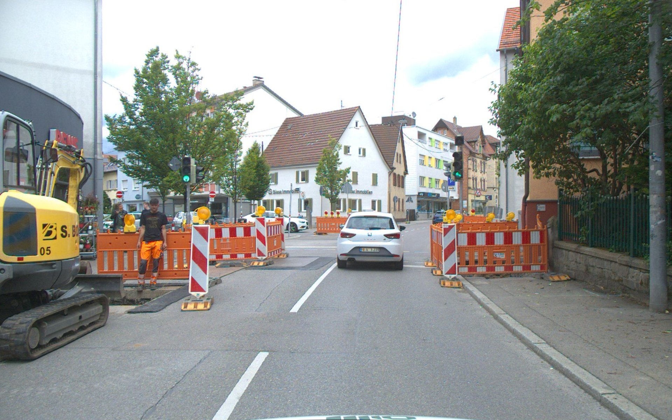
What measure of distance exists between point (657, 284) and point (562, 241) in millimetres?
4352

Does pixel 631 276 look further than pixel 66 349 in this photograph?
Yes

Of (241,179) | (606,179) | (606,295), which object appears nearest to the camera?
(606,295)

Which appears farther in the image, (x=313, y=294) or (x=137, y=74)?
(x=137, y=74)

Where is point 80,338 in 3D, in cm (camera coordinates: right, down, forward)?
(-314, 151, 679)

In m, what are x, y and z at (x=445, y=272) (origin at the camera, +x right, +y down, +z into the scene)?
(2.18, 1.32, 11.84)

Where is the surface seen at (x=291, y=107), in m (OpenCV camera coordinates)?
(-5.49, -10.28, 61.79)

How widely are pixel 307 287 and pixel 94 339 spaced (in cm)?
482

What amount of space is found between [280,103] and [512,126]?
163ft

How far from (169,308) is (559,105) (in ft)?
24.0

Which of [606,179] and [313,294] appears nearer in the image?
[313,294]

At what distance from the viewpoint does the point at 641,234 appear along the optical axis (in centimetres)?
944

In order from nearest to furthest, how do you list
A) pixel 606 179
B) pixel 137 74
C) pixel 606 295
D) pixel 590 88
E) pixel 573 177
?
pixel 590 88, pixel 606 295, pixel 606 179, pixel 573 177, pixel 137 74

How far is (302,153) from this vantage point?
54.5m

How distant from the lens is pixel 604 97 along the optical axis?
8.98m

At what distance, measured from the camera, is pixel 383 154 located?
64551 mm

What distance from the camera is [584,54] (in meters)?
8.22

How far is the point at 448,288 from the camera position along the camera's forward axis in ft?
37.7

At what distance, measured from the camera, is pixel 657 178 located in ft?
27.0

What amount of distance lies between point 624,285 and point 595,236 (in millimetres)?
1421

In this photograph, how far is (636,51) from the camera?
8916 millimetres

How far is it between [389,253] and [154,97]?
14.8 metres

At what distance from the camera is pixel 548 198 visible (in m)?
14.5
